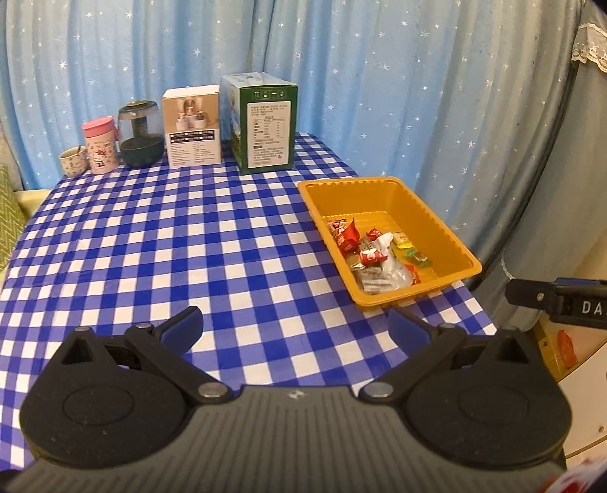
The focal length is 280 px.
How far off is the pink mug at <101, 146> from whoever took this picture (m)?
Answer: Approximately 0.574 metres.
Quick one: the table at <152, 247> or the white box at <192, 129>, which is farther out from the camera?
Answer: The white box is further away.
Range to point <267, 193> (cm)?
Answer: About 56.2 centimetres from the camera.
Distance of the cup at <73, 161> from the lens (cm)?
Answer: 56.6 centimetres, roughly.
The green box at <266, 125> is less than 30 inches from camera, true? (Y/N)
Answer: Y
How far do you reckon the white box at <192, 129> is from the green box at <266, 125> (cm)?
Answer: Approximately 17.8 centimetres.
